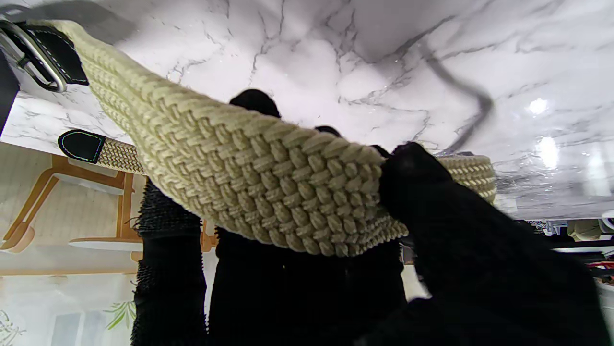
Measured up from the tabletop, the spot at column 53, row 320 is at 255 millimeters.
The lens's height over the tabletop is 113 millimeters.
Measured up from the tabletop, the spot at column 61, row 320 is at 256 millimeters.
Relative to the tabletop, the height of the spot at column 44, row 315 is 245 millimeters.
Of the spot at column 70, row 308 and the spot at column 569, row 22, the spot at column 569, row 22 is lower.
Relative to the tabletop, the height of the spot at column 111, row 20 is 0 millimeters.
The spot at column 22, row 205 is 69 millimeters above the tabletop.
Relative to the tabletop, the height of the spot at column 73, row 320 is 259 millimeters.
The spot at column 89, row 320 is 262 millimeters above the tabletop.
